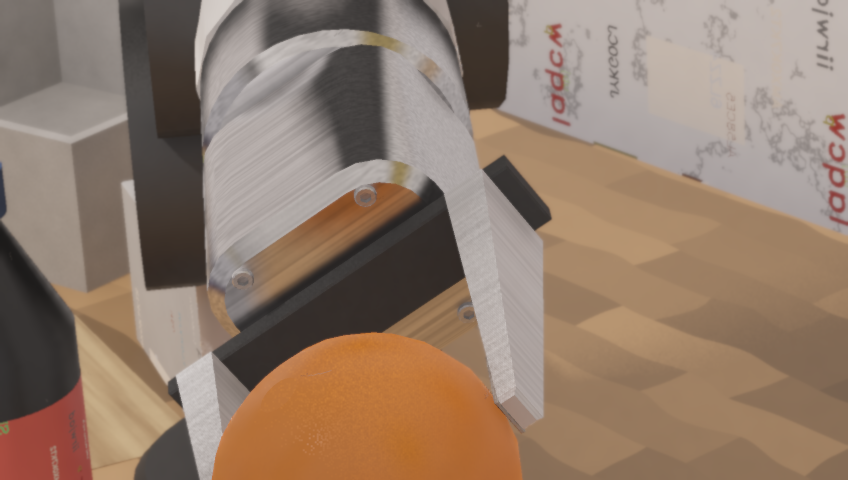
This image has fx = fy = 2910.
closer: the spot at pixel (114, 32) or the spot at pixel (89, 460): The spot at pixel (89, 460)
the spot at pixel (251, 378) distance to camera: 65.3 cm
the spot at pixel (360, 398) distance from lens: 55.6 cm
the spot at pixel (27, 392) to the spot at pixel (251, 378) dist: 15.3 cm
